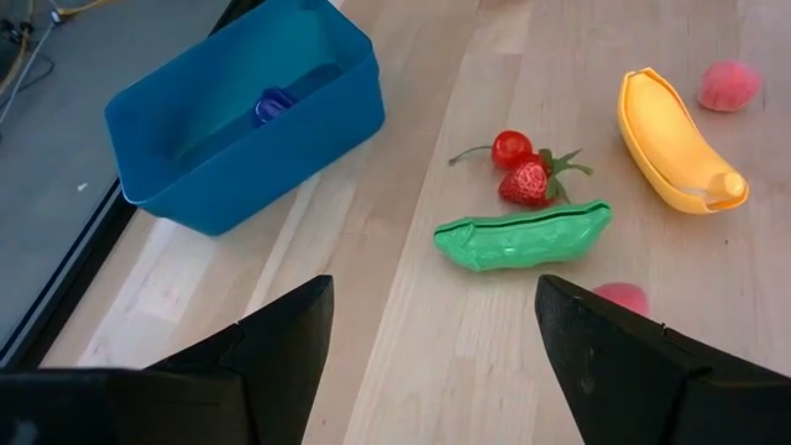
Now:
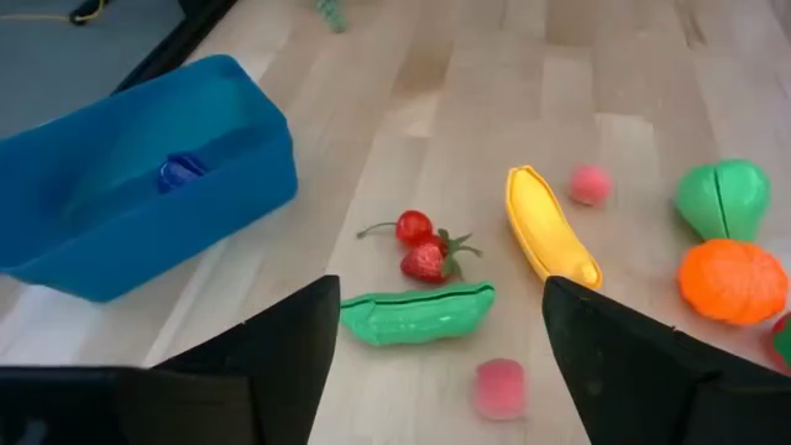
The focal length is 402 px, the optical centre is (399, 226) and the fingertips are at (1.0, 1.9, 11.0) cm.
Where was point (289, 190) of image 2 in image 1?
[377, 120]
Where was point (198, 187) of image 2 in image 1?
[287, 120]
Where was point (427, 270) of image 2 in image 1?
[529, 191]
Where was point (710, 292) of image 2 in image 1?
out of view
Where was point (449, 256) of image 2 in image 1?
[553, 176]
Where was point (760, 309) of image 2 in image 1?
out of view
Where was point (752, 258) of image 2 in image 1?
out of view
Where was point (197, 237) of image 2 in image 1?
[291, 170]
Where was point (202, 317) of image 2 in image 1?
[301, 249]
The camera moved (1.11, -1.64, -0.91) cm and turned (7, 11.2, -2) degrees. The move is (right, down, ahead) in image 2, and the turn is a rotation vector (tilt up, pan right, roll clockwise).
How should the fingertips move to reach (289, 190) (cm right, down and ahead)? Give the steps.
Same point in image 1: (377, 120)
Lens distortion: small
Without the rotation = (377, 120) rotated by (-7, -11.2, 2) degrees = (301, 167)
Shift in y = 167 - 190 = -23 px
Pixels from centre = 167 - 226 = -59 px
Depth = (focal length * move down - pixels from centre * move ahead) / shift = (402 * (-1.64) - (-59) * (-0.91)) / (-23) = (-659.28 - 53.69) / (-23) = -712.97 / (-23) = 31.0 cm
Right of the camera = (x - centre x) * depth / focal length = (289 - 399) * 31.0 / 402 = -8.5 cm
Down from the camera = (y - centre y) * depth / focal length = (190 - 226) * 31.0 / 402 = -2.8 cm
From the fingertips = (right, down, depth) - fingertips = (-8.5, -2.8, 31.0) - (1.0, 1.9, 11.0) = (-9.5, -4.7, 20.0) cm
Between the fingers? no
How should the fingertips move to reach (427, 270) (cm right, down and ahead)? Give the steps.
Same point in image 1: (529, 191)
Lens distortion: small
Without the rotation = (529, 191) rotated by (-7, -11.2, 2) degrees = (446, 244)
Shift in y = 244 - 270 = -26 px
Pixels from centre = 244 - 226 = 18 px
Depth = (focal length * move down - pixels from centre * move ahead) / shift = (402 * (-1.64) - 18 * (-0.91)) / (-26) = (-659.28 - (-16.38)) / (-26) = -642.9 / (-26) = 24.7 cm
Right of the camera = (x - centre x) * depth / focal length = (427 - 399) * 24.7 / 402 = 1.7 cm
Down from the camera = (y - centre y) * depth / focal length = (270 - 226) * 24.7 / 402 = 2.7 cm
From the fingertips = (right, down, depth) - fingertips = (1.7, 2.7, 24.7) - (1.0, 1.9, 11.0) = (0.7, 0.8, 13.7) cm
Between the fingers? no
